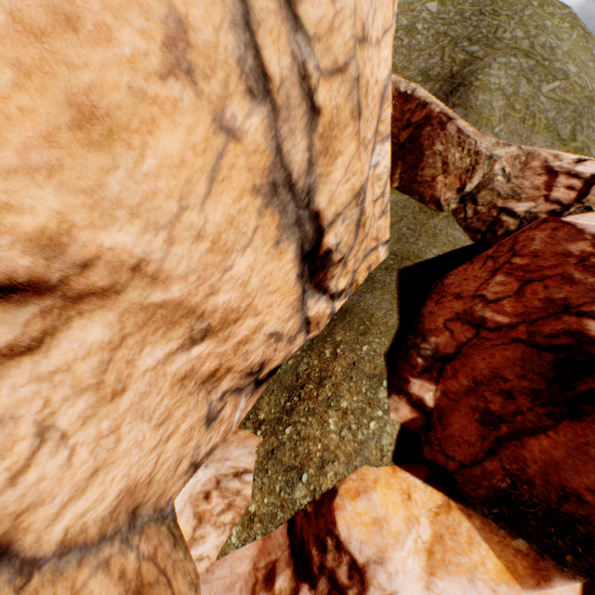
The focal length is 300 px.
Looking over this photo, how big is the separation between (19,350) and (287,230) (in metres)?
3.94

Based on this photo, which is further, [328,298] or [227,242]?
[328,298]

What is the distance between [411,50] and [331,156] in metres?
18.2

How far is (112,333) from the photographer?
135 inches

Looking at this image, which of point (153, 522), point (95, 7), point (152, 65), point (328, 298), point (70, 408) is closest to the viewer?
point (95, 7)

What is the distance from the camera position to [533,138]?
13.4m

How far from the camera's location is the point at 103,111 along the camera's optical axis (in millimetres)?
2352

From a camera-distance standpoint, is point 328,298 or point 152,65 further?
point 328,298

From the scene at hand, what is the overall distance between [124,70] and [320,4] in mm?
2922

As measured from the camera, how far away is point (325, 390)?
8.38 metres

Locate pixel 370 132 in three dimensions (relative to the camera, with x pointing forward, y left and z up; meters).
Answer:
(6.52, -1.60, 3.61)

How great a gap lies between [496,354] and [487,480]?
9.17ft

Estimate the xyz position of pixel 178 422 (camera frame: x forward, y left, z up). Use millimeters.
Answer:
(5285, 2106, -2221)

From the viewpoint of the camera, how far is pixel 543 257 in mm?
7629

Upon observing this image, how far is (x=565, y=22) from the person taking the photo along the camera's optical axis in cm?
1792

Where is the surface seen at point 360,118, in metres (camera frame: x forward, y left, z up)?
(5.60, -1.18, 3.37)

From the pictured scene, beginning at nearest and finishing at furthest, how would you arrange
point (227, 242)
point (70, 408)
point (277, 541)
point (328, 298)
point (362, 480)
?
point (70, 408) → point (227, 242) → point (277, 541) → point (362, 480) → point (328, 298)

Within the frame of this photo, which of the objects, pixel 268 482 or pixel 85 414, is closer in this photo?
pixel 85 414

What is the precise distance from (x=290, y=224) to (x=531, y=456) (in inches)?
270

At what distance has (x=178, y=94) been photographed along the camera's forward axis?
2.74 meters

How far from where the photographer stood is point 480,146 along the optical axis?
11844 mm

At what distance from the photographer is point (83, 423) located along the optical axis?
3.46m

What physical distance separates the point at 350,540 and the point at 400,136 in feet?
49.8
